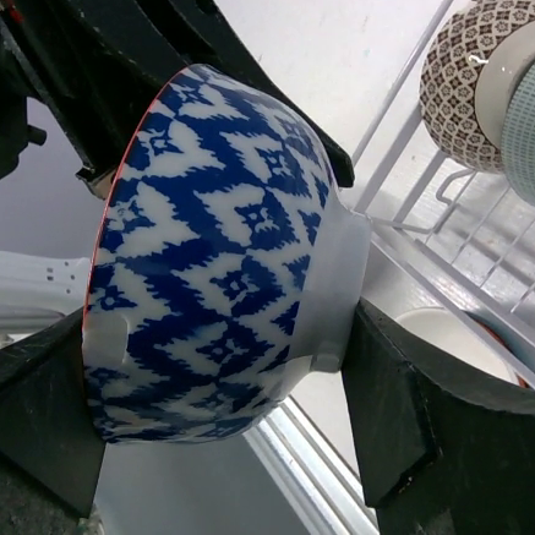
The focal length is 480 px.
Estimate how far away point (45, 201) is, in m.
0.860
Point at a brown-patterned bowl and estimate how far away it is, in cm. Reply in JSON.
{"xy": [480, 56], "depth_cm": 25.8}
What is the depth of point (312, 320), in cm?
11.9
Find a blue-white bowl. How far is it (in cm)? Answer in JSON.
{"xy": [230, 258], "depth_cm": 10.3}
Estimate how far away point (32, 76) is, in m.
0.176
